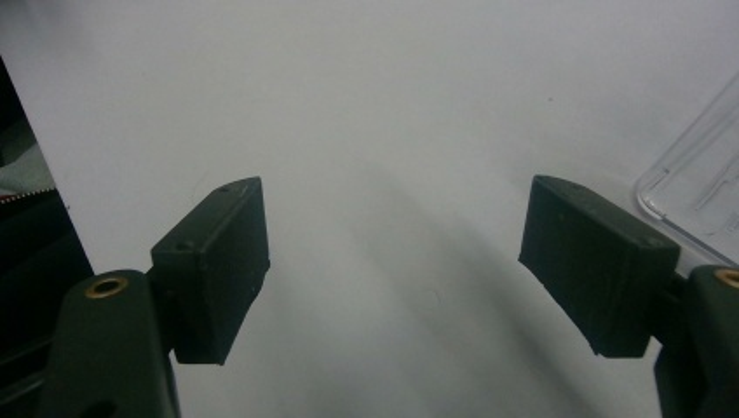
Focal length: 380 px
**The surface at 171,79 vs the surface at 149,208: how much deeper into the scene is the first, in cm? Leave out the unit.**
3.0

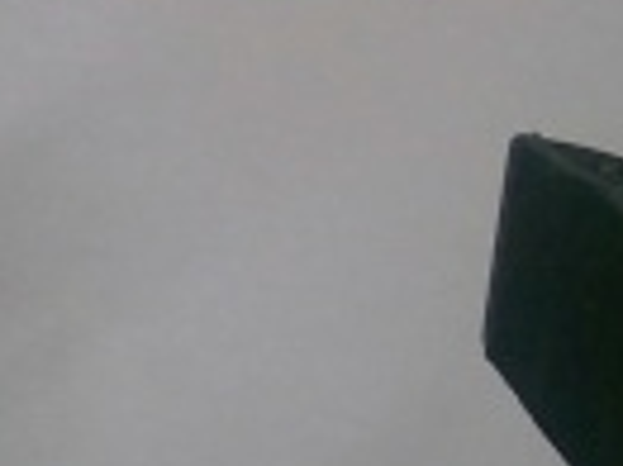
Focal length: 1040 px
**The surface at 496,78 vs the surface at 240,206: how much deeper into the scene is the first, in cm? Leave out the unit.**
5.5

